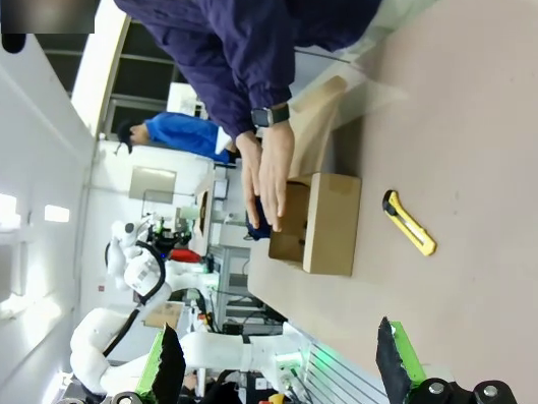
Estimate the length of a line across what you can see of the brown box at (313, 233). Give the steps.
Physical size ≈ 17.4 cm
Opposite edges: (308, 271), (322, 173)
Size in the image = √((322 - 308)² + (271 - 173)²) = 99 px
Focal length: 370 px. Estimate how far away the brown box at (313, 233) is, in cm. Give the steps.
Distance = focal length · physical size / size in the image = 370 · 17.4 / 99 = 65.0 cm
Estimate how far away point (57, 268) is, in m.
4.30
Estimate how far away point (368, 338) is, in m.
0.59
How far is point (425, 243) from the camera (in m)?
0.47
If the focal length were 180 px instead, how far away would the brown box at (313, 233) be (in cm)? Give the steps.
Distance = focal length · physical size / size in the image = 180 · 17.4 / 99 = 31.6 cm
